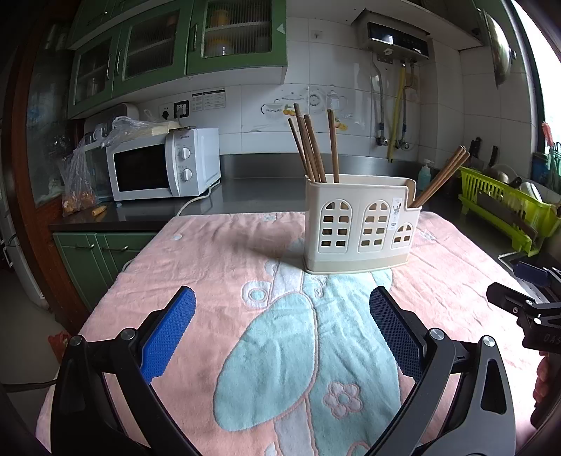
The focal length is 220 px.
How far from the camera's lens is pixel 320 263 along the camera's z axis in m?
0.327

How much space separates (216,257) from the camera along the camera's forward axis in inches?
14.54

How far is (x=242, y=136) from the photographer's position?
98.7cm

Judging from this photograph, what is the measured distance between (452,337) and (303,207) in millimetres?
525

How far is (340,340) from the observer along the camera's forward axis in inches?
8.48

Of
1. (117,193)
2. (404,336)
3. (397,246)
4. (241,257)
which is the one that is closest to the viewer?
(404,336)

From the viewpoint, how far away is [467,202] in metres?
0.617

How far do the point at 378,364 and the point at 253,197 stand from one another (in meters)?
0.637

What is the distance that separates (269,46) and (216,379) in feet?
2.889

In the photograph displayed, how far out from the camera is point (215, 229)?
47.4 centimetres

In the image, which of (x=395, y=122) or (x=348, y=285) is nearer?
(x=348, y=285)

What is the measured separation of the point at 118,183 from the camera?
27.44 inches

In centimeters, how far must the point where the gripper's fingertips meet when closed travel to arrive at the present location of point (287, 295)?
16.8

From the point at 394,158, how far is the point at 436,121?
1.096 ft

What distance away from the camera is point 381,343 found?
8.00 inches

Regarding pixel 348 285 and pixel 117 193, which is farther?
pixel 117 193

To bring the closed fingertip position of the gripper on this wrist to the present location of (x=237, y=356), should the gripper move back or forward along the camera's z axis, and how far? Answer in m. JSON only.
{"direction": "forward", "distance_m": 0.066}

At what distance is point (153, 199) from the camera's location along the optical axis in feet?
2.486

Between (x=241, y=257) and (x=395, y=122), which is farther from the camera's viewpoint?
(x=395, y=122)

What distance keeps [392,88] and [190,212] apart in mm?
1143

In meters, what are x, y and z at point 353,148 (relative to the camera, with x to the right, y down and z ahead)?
(0.365, -0.407, 1.030)

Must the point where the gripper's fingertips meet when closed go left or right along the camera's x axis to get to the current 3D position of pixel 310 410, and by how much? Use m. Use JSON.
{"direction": "right", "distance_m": 0.025}

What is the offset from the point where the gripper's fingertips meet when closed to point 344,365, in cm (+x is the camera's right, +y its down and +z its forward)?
(6.4, 10.9, 5.4)

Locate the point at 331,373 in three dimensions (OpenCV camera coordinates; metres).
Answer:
(0.049, 0.148, 0.178)

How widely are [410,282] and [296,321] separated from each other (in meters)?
0.198

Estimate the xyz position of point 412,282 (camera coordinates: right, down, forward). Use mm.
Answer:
(209, 90, 296)

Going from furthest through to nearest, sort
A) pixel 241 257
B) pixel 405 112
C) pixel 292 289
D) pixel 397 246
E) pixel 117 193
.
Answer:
pixel 405 112, pixel 117 193, pixel 241 257, pixel 397 246, pixel 292 289
